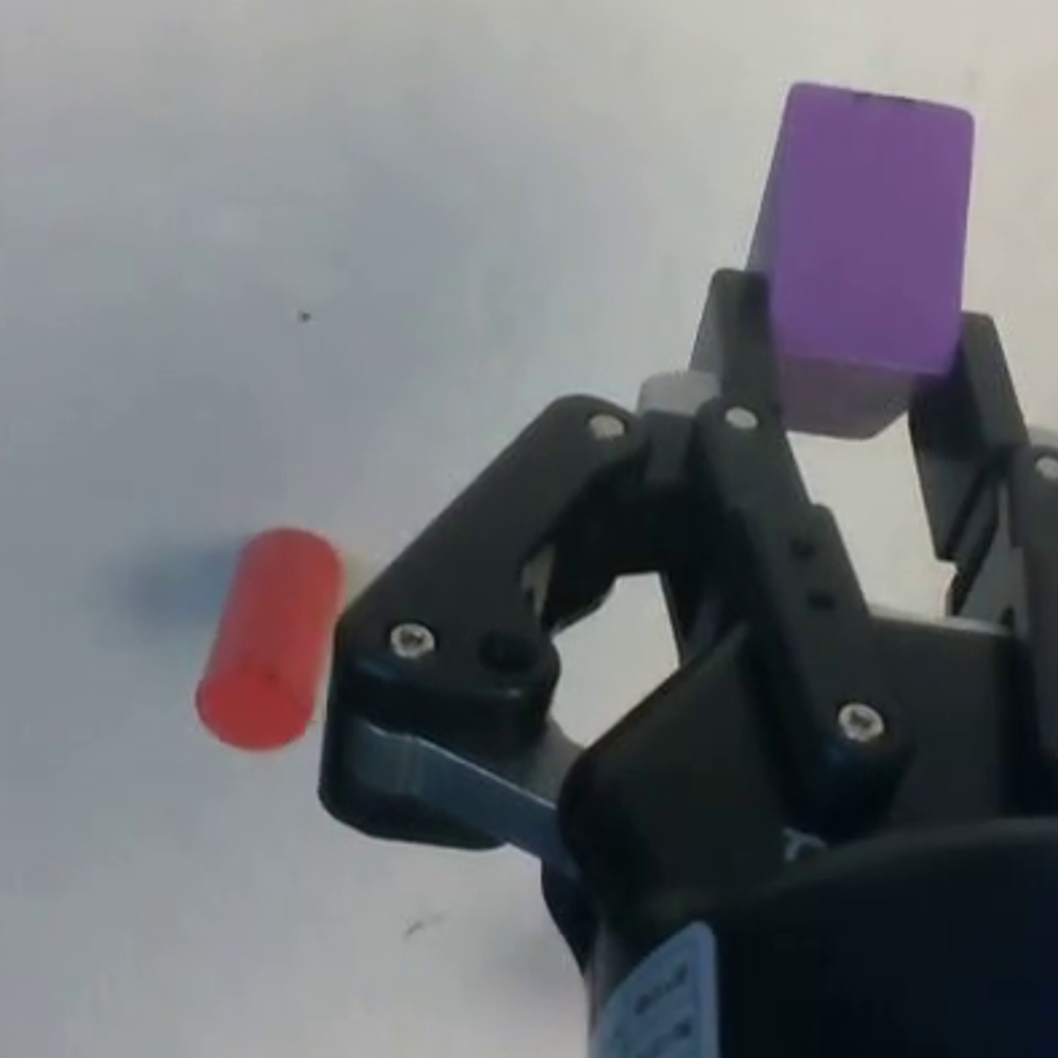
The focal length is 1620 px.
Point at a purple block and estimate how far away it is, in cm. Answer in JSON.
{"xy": [863, 210], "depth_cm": 22.0}
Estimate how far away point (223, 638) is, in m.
0.409
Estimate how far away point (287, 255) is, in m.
0.394
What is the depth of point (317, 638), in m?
0.411
